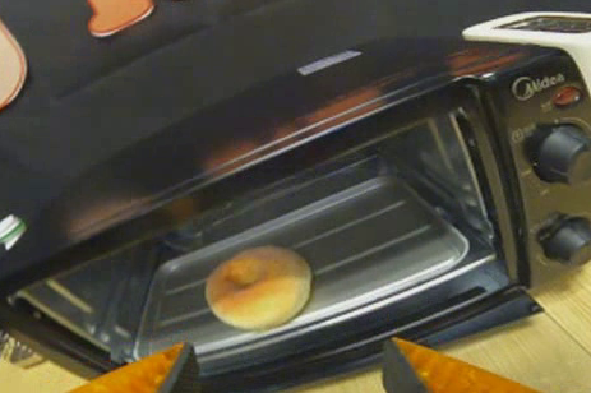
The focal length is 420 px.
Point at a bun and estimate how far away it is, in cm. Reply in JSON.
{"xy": [257, 287], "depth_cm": 24.7}
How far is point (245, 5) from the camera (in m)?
0.555
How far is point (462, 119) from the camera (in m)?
0.172
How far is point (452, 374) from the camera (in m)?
0.111
